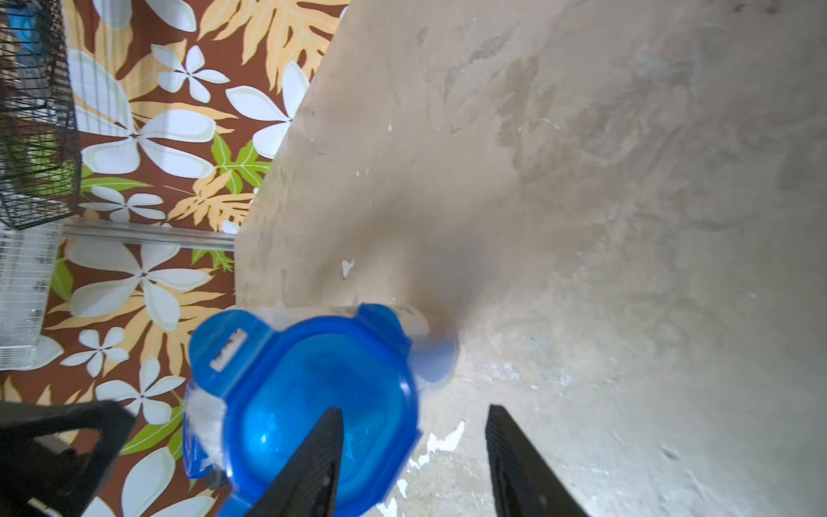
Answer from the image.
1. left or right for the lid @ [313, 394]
left
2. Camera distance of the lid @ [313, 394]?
around 0.133 m
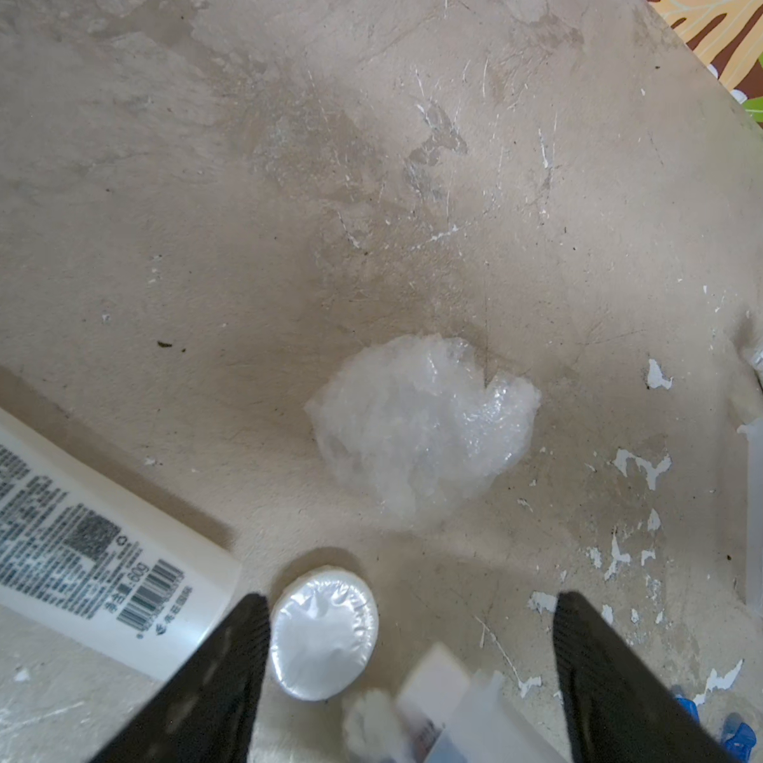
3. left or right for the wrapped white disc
left
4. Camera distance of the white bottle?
around 0.123 m
